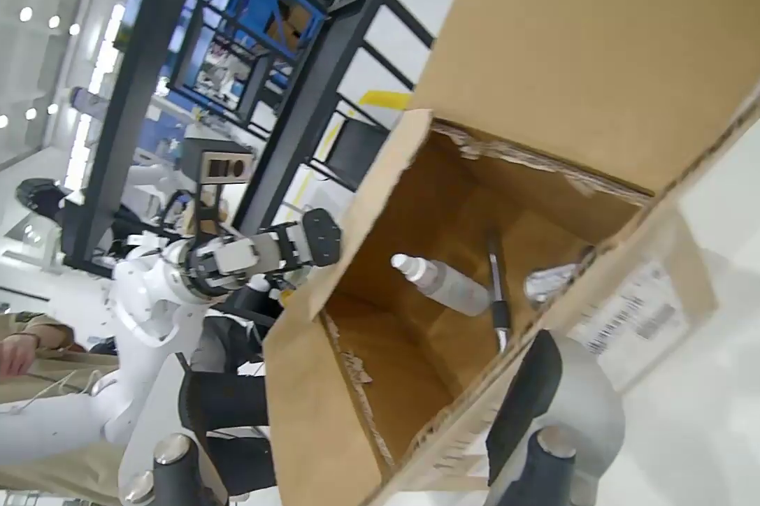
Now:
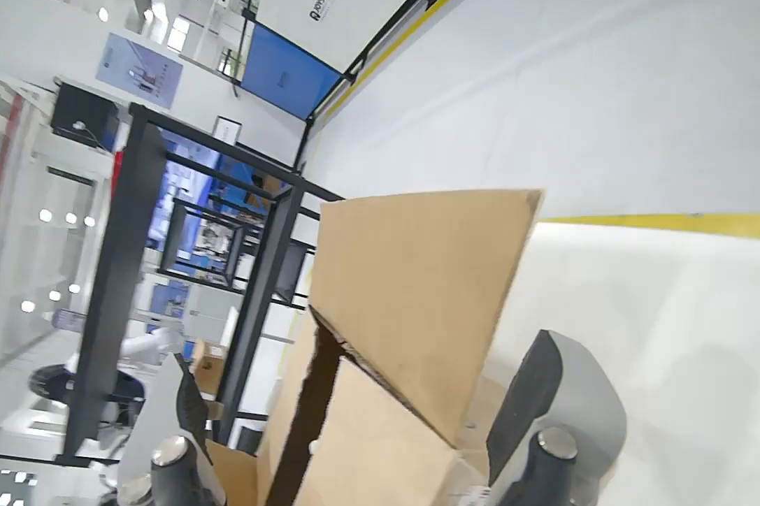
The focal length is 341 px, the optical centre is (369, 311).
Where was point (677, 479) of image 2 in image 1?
[732, 324]
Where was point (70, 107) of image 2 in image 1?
out of view
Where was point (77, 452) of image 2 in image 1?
[90, 256]
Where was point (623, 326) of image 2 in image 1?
[720, 198]
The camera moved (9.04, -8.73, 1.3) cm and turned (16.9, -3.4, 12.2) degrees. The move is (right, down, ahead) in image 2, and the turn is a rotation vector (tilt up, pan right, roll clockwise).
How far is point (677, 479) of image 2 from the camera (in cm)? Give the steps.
Match in image 1: (732, 324)
Lens distortion: too large to triangulate
Depth ≈ 19.2 cm
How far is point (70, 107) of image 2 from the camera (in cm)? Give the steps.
Match in image 1: out of view, so can't triangulate
Depth ≈ 238.9 cm
